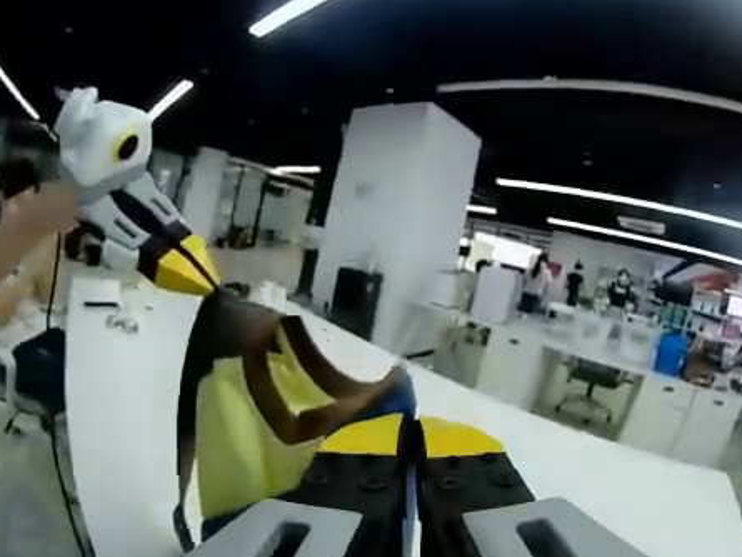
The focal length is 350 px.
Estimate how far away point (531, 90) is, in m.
2.695
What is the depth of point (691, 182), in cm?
328.6
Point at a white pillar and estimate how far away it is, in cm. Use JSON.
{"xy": [407, 162], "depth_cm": 311.0}
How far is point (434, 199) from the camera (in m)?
3.328
